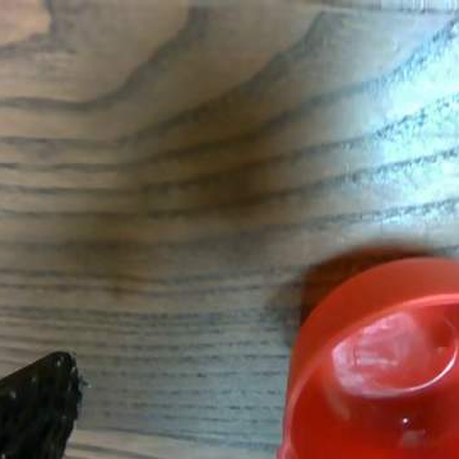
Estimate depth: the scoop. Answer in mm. 110 mm
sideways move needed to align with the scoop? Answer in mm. right by 33 mm
